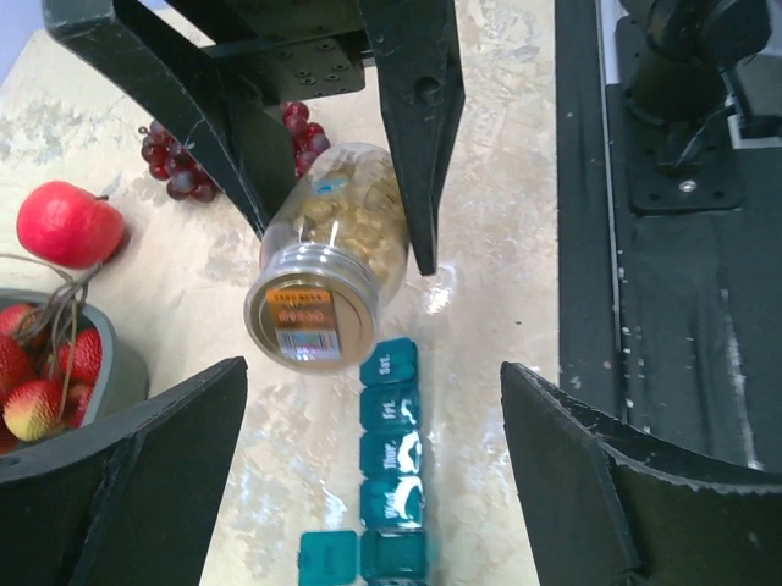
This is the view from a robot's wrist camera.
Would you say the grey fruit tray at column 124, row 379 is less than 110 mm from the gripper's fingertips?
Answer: no
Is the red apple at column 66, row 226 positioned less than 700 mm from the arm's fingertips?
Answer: yes
